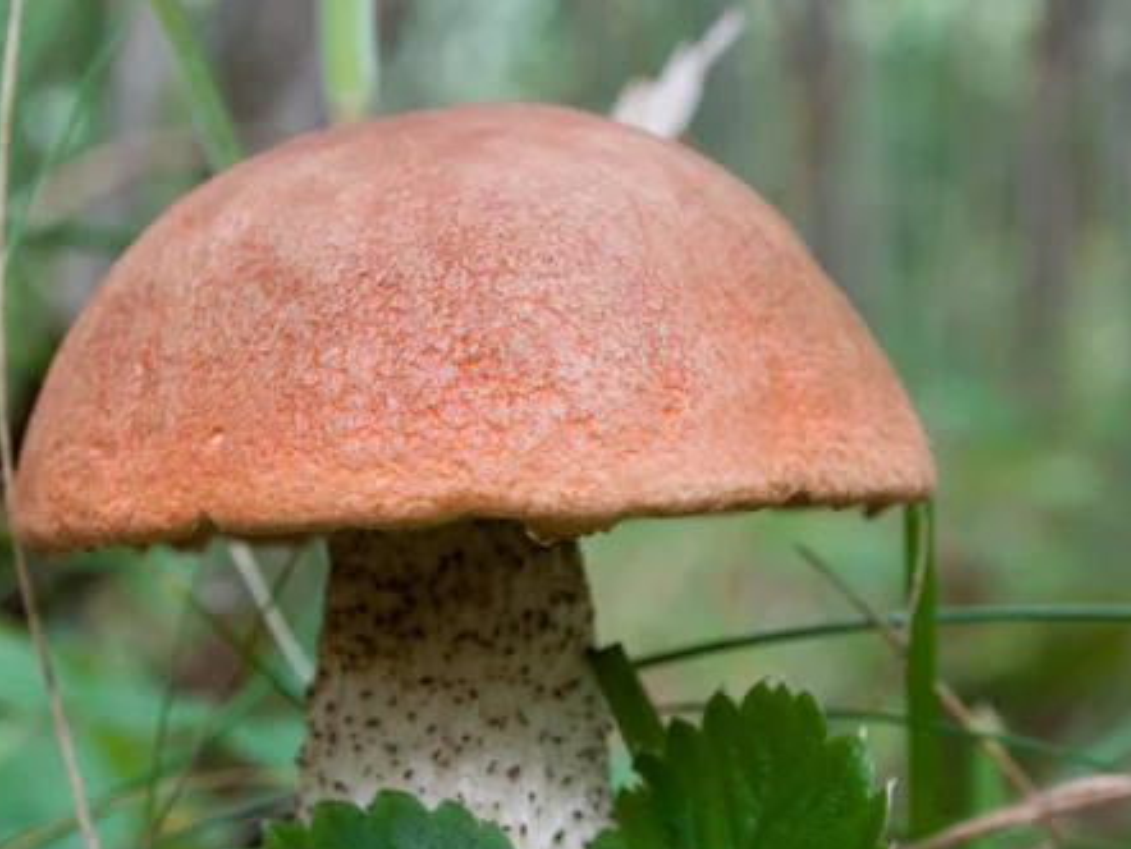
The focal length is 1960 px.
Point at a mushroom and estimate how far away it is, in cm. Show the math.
Position in the image: (459, 420)
Edges: (21, 466), (896, 382)
Span in pixels = √((896 - 21)² + (466 - 382)²) = 879 px
Actual span ≈ 8.6 cm
Depth = focal length · actual span / span in pixels = 1960 · 8.6 / 879 = 19.2 cm
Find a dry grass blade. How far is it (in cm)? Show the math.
Position in the image: (942, 686)
Edges: (807, 548), (1060, 837)
Span in pixels = √((1060 - 807)² + (837 - 548)²) = 384 px
Actual span ≈ 4.8 cm
Depth = focal length · actual span / span in pixels = 1960 · 4.8 / 384 = 24.5 cm
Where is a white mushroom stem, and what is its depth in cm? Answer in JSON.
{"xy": [464, 684], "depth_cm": 21.3}
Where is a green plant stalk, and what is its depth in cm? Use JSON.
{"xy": [922, 737], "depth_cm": 21.1}
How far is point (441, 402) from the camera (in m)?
0.179
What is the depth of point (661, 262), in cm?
18.9
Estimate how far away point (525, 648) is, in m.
0.215
